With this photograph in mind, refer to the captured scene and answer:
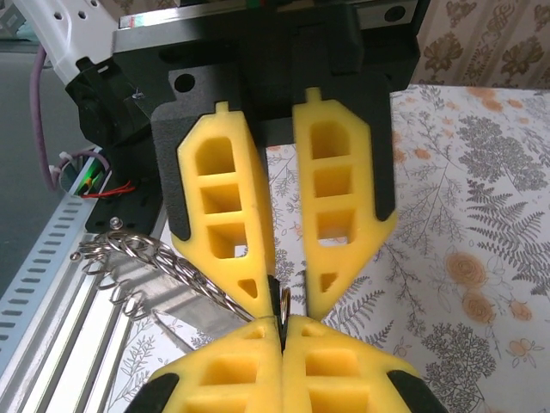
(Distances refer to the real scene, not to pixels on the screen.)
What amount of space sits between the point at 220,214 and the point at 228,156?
1.9 centimetres

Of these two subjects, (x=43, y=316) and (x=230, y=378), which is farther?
(x=43, y=316)

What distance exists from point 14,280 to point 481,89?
70.2 cm

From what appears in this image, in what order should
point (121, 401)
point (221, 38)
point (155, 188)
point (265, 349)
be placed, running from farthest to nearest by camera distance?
point (155, 188) > point (121, 401) > point (221, 38) > point (265, 349)

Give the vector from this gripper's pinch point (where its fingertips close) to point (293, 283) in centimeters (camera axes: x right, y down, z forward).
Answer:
(1.4, 4.0, 23.6)

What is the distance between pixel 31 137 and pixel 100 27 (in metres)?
0.266

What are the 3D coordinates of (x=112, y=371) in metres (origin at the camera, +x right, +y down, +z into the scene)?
(-0.138, 0.137, 0.277)

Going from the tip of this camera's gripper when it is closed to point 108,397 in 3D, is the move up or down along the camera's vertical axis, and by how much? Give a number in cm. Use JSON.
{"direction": "down", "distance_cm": 11.6}

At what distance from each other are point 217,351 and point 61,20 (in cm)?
32.2

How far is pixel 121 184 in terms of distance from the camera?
39.8 centimetres

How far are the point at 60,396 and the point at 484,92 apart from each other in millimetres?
685

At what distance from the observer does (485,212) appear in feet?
1.274

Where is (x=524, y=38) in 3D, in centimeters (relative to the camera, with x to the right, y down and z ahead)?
(43.0, -29.2, 57.7)

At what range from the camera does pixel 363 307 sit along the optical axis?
12.35 inches

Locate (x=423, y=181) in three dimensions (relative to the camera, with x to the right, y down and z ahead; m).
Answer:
(0.183, -0.032, 0.421)

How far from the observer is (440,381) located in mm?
273

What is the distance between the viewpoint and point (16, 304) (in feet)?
1.028

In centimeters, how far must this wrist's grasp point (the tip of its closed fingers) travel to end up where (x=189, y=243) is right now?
3.7

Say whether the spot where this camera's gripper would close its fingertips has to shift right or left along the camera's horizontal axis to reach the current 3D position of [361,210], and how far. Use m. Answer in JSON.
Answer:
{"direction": "right", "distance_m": 0.022}

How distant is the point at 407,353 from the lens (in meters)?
0.287

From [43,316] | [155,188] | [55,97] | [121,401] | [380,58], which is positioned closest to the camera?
[380,58]

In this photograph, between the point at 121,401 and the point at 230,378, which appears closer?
the point at 230,378

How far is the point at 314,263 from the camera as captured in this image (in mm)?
93

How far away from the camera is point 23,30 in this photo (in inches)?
25.68

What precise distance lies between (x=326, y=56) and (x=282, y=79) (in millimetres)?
23

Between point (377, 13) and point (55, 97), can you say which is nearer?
point (377, 13)

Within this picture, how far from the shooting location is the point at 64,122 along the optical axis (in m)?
0.491
